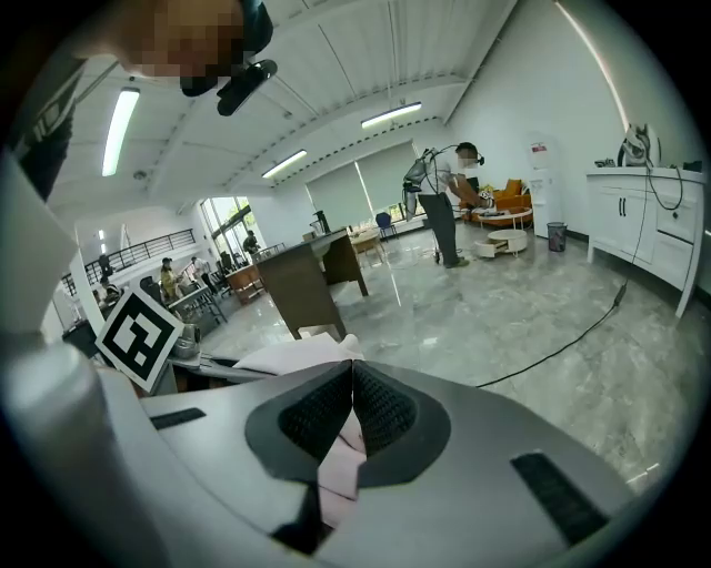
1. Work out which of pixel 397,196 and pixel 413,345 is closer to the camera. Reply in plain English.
Pixel 413,345 is the nearer one.
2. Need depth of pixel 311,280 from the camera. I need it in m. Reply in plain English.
It's about 1.00 metres away.
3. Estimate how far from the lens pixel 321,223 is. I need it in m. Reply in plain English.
It's about 1.21 metres away.
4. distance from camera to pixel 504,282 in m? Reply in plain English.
1.10 metres.
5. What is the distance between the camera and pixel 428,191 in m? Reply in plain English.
Looks like 1.42 metres.
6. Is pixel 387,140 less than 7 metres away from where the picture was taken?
Yes
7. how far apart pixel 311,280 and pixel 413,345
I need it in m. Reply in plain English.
They're about 0.73 metres apart.
